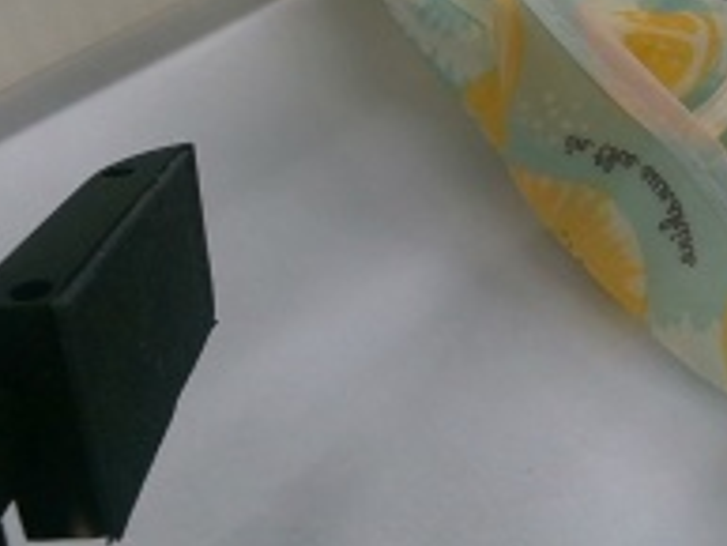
what's the gap in depth from point (114, 487) to point (484, 532)
[centimetres] Digits only.
6.6
what's the gap in depth from point (495, 43) to point (578, 363)
[centimetres] Digits only.
2.7
what's the gap in depth from point (231, 348) to point (446, 129)
[centimetres] Digits only.
2.9
